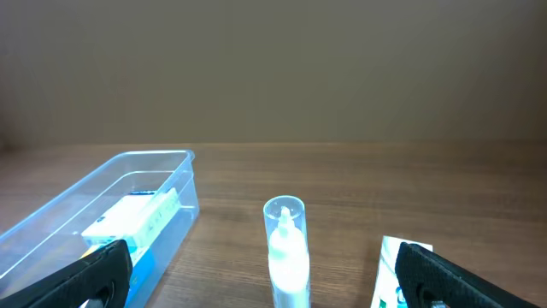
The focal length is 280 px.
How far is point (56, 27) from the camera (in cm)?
62.2
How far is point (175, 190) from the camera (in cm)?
34.2
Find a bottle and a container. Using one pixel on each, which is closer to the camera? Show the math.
Bottle: at (284, 208), depth ≈ 19.4 cm
Container: at (150, 174), depth ≈ 42.2 cm
Comparison: 19.4 < 42.2
Closer: bottle
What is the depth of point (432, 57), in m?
0.486
